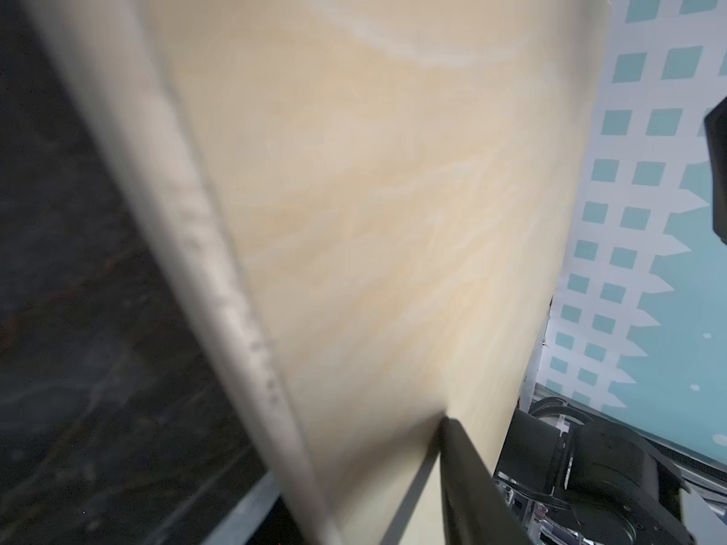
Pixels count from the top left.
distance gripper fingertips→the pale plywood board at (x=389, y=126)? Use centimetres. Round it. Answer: I estimate 9 cm.
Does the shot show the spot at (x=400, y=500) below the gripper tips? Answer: Yes.
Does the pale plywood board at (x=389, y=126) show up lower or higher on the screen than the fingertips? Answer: In the frame, the pale plywood board at (x=389, y=126) appears higher than the fingertips.
